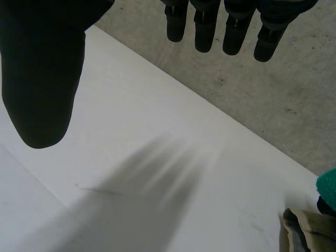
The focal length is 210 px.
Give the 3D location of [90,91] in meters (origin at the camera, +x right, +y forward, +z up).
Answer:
(-0.131, 0.362, 0.058)

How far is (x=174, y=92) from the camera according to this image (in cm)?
56.9

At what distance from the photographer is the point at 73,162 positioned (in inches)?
8.89

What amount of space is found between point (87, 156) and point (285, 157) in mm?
549

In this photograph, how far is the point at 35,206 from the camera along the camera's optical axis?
173 mm

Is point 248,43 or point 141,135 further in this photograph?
point 248,43

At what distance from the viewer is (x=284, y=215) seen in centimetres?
31.0

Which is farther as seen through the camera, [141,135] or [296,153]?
[296,153]

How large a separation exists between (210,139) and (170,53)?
14.35 inches

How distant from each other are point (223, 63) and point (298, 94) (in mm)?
218

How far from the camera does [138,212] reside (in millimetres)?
213

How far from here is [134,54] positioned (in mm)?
699

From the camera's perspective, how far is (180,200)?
9.94 inches

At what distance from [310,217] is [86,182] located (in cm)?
29.0

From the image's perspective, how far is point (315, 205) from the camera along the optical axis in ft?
1.347

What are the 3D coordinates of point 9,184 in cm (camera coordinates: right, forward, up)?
(-13.6, 17.7, -5.2)

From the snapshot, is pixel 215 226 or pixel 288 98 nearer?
pixel 215 226

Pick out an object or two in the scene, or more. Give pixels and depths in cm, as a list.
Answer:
- tan garment (307, 231): 25.4 cm
- bare tabletop (136, 147): 29.6 cm
